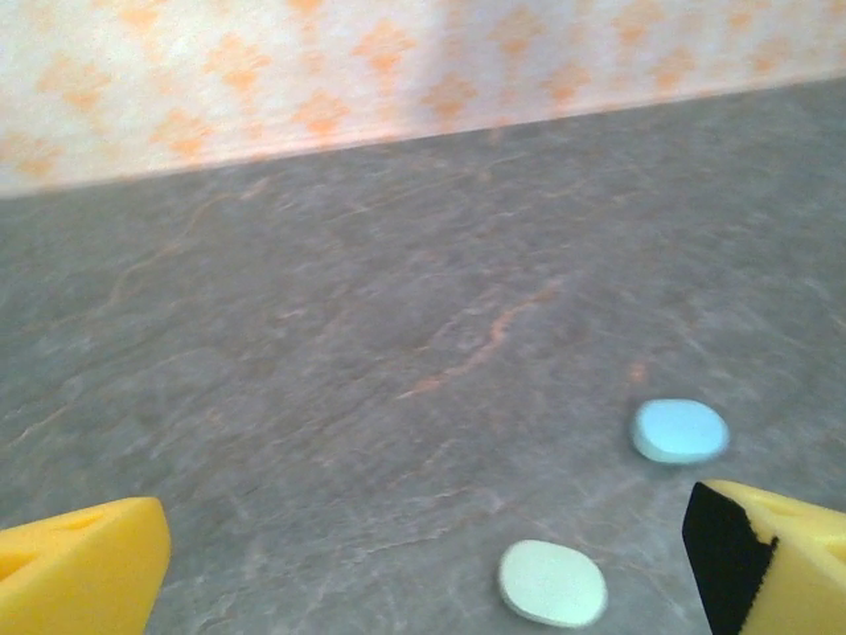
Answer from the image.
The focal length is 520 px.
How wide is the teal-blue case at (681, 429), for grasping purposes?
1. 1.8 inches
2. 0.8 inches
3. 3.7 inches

1. 1.8 inches

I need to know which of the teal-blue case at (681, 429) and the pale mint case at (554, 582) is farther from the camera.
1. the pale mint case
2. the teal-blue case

2. the teal-blue case

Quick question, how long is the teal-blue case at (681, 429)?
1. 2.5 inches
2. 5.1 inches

1. 2.5 inches

